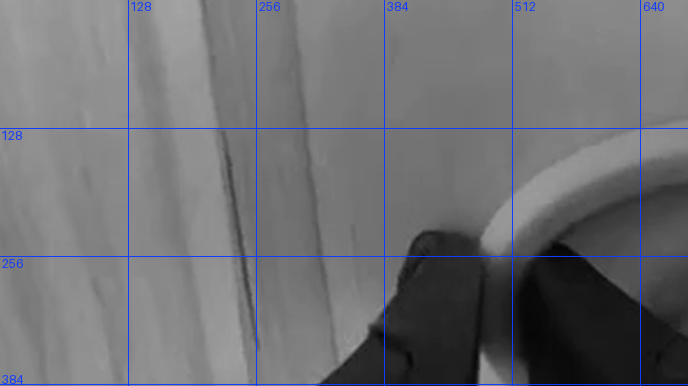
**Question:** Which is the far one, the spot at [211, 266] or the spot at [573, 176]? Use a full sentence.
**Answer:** Seen from the camera, of the spot at [211, 266] and the spot at [573, 176] the further one is the spot at [211, 266].

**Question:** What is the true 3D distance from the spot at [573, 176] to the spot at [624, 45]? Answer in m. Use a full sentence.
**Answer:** Going straight from the spot at [573, 176] to the spot at [624, 45] covers 0.020 m.

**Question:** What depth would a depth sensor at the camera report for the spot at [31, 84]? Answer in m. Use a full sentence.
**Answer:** The distance between the lens and the spot at [31, 84] is 0.106 m.

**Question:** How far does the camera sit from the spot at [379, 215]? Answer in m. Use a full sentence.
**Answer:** The spot at [379, 215] lies at roughly 0.108 m from the camera.

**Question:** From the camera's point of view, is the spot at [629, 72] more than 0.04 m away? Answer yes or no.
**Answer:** Yes

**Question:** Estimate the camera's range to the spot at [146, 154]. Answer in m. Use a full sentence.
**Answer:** The spot at [146, 154] is at a depth of 0.108 m.

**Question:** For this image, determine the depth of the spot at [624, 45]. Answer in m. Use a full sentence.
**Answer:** The estimated depth of the spot at [624, 45] from the camera is 0.097 m.

